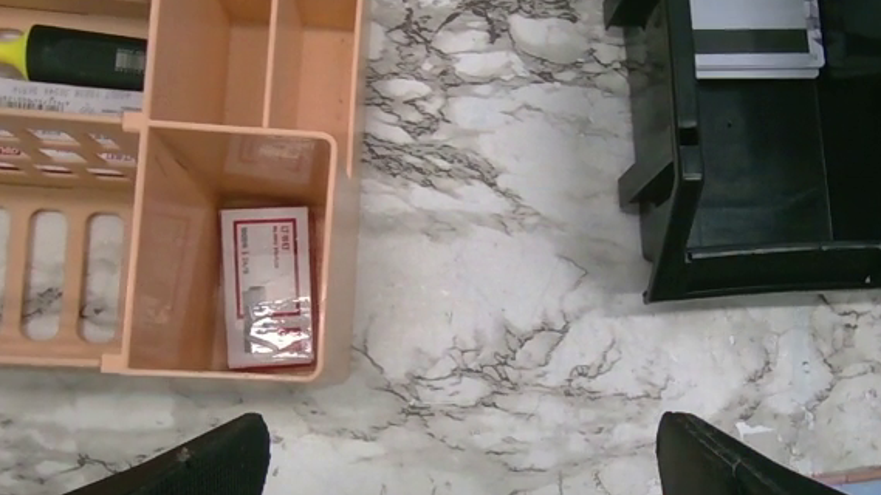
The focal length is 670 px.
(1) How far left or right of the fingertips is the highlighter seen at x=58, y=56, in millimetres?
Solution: 178 millimeters to the left
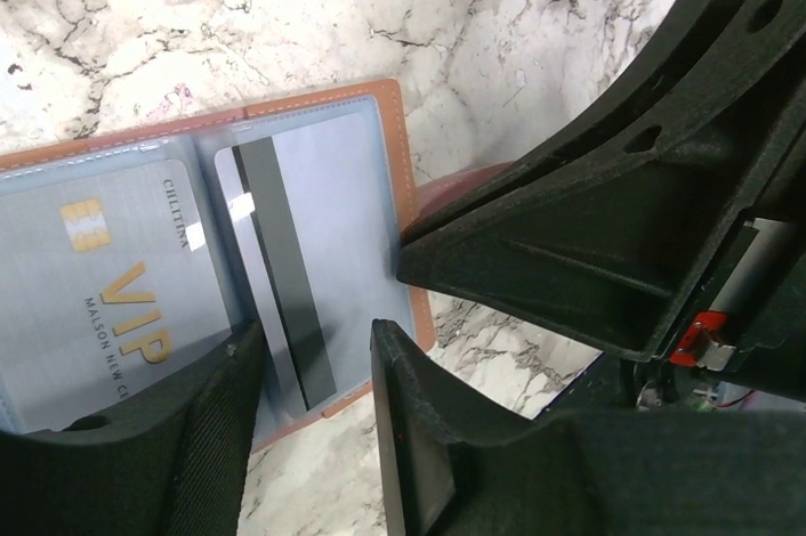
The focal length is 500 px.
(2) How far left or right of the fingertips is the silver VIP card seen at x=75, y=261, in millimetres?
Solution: 56 millimeters to the left
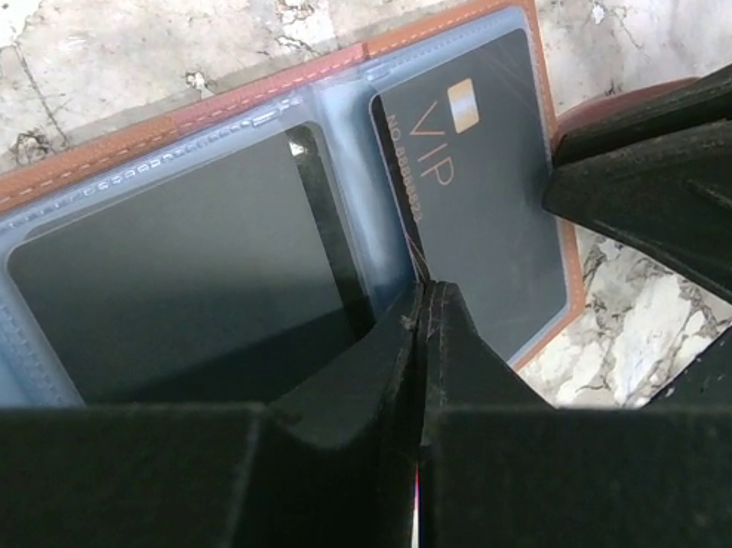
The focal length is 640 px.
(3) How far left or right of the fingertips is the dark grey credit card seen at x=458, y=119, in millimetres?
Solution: 8 millimeters to the right
